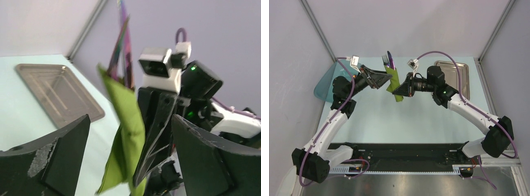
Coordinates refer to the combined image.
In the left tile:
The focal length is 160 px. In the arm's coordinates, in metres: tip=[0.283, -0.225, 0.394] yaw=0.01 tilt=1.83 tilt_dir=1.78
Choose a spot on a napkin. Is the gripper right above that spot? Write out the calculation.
Napkin: pixel (127, 130)
Going straight down, the gripper lands at: (128, 119)
Gap right in the picture ≈ 0.006 m
Gap up in the picture ≈ -0.001 m
Picture right, in the arm's axes = (cos(yaw), sin(yaw)) = (cos(0.01), sin(0.01)) = (1.000, 0.010)
Picture up, in the arm's axes = (-sin(yaw), cos(yaw)) = (-0.010, 1.000)
Move = gap right × picture right + gap up × picture up = 0.006 × (1.000, 0.010) + (-0.001) × (-0.010, 1.000) = (0.006, -0.001) m
Target = tip + move = (0.283, -0.225) + (0.006, -0.001) = (0.289, -0.226) m
Distance to move = √(0.006² + (-0.001)²) = 0.006 m
Lined up (within 0.02 m)? 0.006 < 0.02, so yes
